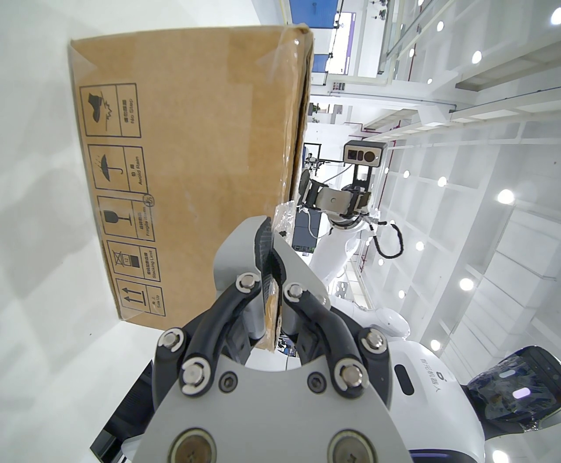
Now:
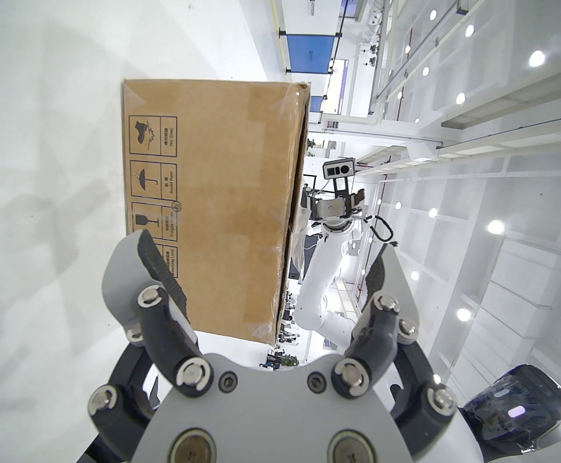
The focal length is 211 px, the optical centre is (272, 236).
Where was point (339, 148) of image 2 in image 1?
[345, 113]
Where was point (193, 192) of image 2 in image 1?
[166, 182]
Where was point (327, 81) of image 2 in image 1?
[332, 37]
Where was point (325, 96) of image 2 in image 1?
[330, 54]
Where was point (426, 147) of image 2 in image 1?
[439, 111]
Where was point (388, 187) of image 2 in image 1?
[396, 154]
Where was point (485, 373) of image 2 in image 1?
[484, 340]
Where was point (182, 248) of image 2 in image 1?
[162, 249]
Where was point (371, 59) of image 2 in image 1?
[381, 12]
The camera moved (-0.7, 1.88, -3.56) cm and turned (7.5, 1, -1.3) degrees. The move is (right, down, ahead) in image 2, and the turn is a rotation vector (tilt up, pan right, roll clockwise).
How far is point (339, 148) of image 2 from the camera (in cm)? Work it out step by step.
Match in image 1: (345, 113)
Lens distortion: small
With the camera's turn undone = (345, 113) rotated by (-7.5, -1, 1.3) degrees = (339, 150)
Disparity in y = 150 − 148 = 2 px, too small to triangulate
Depth by eye ≈ 690.4 cm
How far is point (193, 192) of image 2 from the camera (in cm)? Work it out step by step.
Match in image 1: (166, 182)
Lens distortion: small
With the camera's turn undone = (166, 182) rotated by (-7.5, -1, 1.3) degrees = (165, 208)
Disparity in x = 165 − 193 = -28 px
Pixels from centre = 165 − 272 = -107 px
Depth = (focal length × move right − pixels from centre × move ahead) ÷ disparity = (211 × (-0.7) − (-107) × (-3.56)) ÷ (-28) = (-147.7 − 380.92) ÷ (-28) = -528.62 ÷ (-28) = 18.9 cm
